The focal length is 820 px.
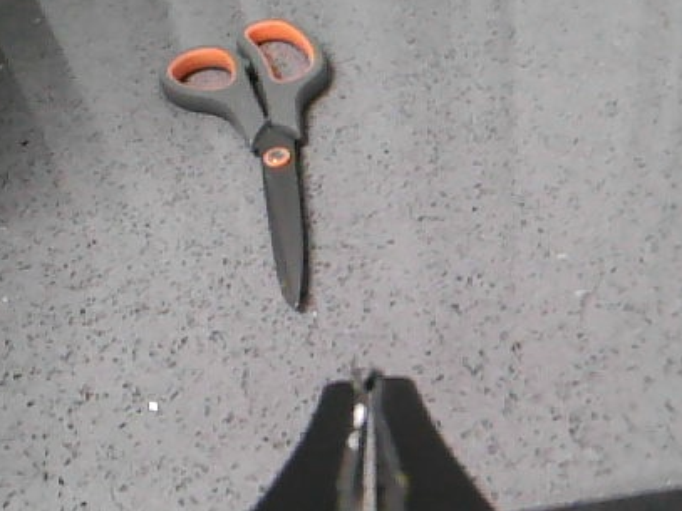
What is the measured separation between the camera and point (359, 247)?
0.305 metres

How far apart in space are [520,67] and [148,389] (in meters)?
0.223

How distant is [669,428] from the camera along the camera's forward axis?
232 millimetres

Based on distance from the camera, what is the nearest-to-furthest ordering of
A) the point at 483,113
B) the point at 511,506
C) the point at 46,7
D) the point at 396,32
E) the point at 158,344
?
1. the point at 511,506
2. the point at 158,344
3. the point at 483,113
4. the point at 396,32
5. the point at 46,7

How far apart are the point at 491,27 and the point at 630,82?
0.083 meters

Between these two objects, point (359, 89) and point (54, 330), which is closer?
point (54, 330)

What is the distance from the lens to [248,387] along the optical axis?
265 mm

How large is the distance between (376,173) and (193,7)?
0.202 m

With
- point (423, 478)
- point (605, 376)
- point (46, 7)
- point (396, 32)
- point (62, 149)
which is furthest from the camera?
point (46, 7)

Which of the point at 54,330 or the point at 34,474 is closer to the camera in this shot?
the point at 34,474

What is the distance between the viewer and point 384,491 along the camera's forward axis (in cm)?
8.6

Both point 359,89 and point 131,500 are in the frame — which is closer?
point 131,500

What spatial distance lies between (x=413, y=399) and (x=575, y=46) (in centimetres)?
32.2

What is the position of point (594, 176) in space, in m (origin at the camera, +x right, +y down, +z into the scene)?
(0.098, -0.031, 0.314)

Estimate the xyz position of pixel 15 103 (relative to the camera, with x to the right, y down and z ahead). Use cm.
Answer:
(-16.3, -7.7, 41.8)

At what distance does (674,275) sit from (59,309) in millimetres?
216

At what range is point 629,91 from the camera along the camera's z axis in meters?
0.351

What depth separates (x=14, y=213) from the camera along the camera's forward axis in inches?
13.81

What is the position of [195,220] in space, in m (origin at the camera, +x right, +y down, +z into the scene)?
(-0.058, -0.014, 0.331)

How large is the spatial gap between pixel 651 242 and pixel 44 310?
0.218 metres

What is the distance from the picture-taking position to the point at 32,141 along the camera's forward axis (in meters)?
0.390

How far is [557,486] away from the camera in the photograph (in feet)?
0.738

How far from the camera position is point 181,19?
465mm
